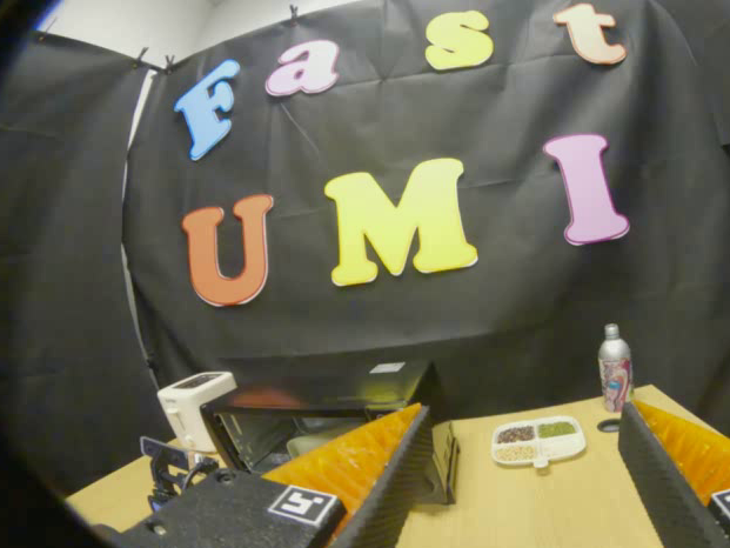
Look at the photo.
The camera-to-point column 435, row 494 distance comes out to 16.7 inches.
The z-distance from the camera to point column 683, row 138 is 25.0 inches.
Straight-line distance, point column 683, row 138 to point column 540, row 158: 15.8 inches.
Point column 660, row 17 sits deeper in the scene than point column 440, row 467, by 7.2 inches.
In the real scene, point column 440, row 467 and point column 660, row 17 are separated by 56.3 inches, point to point.
